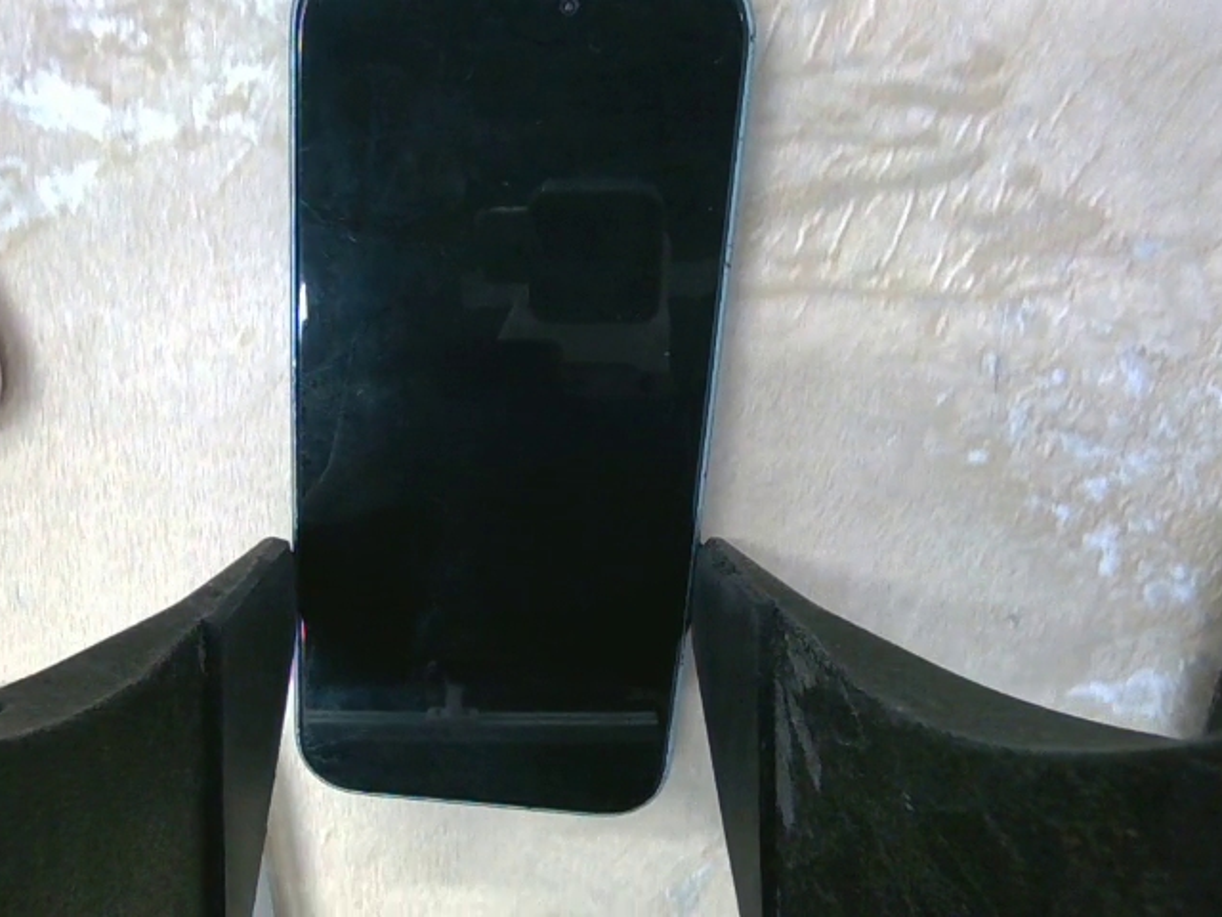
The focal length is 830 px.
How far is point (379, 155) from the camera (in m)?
0.134
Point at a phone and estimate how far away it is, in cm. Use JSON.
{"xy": [516, 125], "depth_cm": 13.2}
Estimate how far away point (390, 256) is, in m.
0.138
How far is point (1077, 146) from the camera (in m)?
0.131
